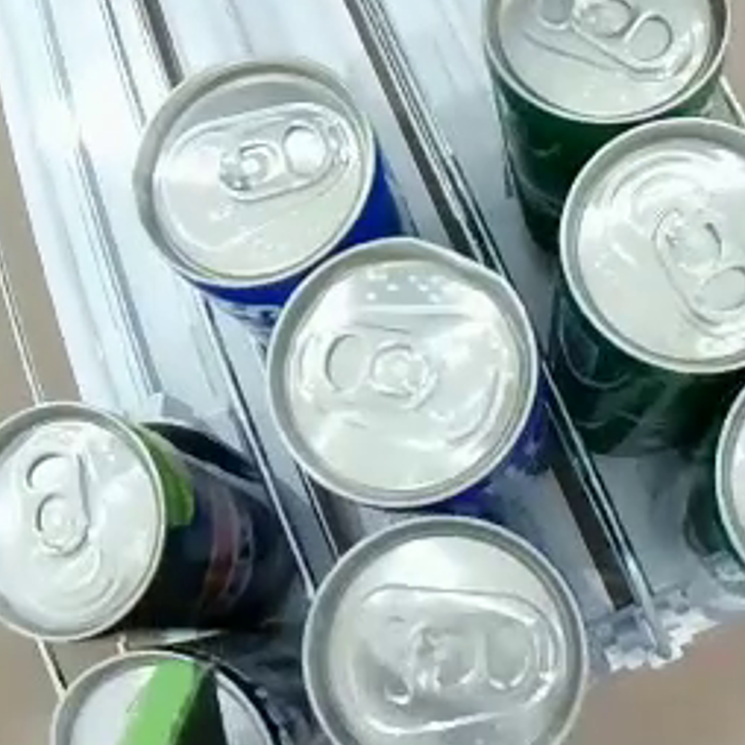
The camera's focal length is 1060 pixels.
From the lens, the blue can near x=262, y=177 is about 20.8 cm away.
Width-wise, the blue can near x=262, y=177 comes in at 4.9 cm.
